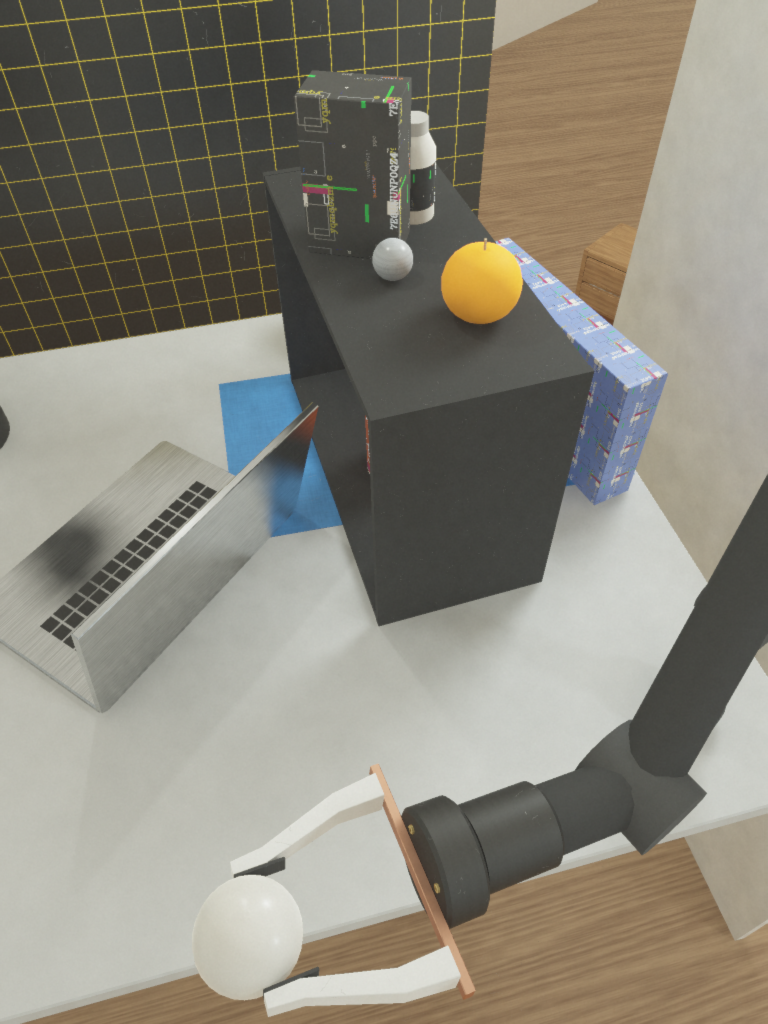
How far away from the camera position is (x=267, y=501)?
0.859m

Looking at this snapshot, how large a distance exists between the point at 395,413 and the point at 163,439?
0.546m

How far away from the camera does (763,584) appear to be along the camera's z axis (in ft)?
1.433

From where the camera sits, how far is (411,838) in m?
0.439

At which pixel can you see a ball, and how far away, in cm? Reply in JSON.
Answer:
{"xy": [247, 937], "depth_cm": 37.4}

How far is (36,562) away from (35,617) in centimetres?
8.1

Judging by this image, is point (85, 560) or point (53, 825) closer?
point (53, 825)

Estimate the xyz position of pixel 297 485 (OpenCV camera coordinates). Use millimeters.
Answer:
(-104, -32, 927)

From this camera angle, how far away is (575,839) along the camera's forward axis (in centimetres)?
44.3

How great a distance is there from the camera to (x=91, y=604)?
2.904 feet

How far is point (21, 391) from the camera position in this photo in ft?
3.772

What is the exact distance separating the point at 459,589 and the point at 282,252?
1.597 feet

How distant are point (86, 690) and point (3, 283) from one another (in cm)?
85.9

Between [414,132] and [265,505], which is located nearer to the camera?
[414,132]

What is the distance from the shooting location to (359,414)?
1.092m

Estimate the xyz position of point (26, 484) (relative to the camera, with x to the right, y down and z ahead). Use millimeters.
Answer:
(-478, -37, 1027)

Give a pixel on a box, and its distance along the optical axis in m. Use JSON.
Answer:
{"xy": [354, 160], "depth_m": 0.713}

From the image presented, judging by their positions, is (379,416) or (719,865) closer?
(379,416)

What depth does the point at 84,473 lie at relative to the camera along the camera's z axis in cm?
103.9
